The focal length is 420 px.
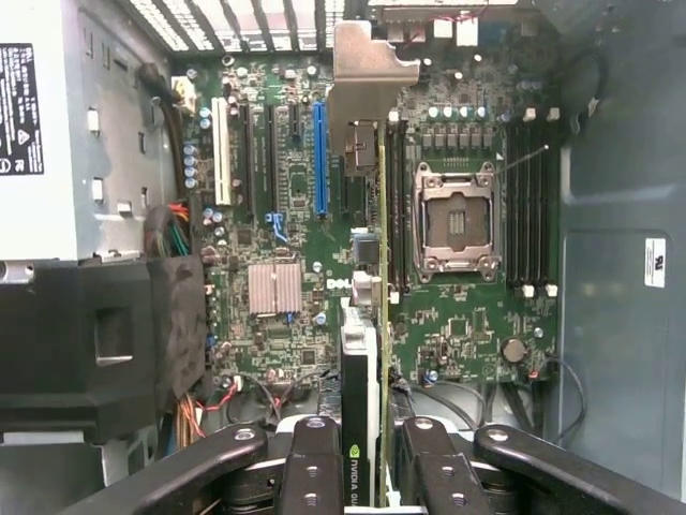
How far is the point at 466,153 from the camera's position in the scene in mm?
361

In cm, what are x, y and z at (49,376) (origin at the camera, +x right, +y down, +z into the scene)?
(-15.3, 5.9, 21.9)

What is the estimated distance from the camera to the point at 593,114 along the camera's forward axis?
0.32 m

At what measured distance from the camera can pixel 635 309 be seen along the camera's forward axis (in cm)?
27.8

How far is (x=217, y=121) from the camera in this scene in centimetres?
34.2

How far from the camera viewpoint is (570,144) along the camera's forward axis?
35.4 centimetres

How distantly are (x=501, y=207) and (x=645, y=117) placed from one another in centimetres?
12.1

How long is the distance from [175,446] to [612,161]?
376 millimetres

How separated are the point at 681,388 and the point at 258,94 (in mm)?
358

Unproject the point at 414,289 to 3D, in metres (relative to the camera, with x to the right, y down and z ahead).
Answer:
(0.063, 0.023, 0.369)

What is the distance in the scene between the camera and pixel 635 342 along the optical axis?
0.28 metres

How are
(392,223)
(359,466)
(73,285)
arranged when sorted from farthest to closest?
(392,223) > (73,285) > (359,466)

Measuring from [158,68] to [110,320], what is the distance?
20.6cm

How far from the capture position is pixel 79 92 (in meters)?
0.22

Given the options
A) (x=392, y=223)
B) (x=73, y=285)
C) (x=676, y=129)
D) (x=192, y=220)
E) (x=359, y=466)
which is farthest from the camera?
(x=392, y=223)

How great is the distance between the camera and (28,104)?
20.9 cm

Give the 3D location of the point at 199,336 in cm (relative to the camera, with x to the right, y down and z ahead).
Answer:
(-11.1, 5.8, 33.0)

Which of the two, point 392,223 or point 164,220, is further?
point 392,223

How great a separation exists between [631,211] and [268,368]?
303mm

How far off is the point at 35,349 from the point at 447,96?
34.1 cm

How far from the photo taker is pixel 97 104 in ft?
0.79

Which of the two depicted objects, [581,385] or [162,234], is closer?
[162,234]

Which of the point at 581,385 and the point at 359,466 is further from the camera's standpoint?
the point at 581,385
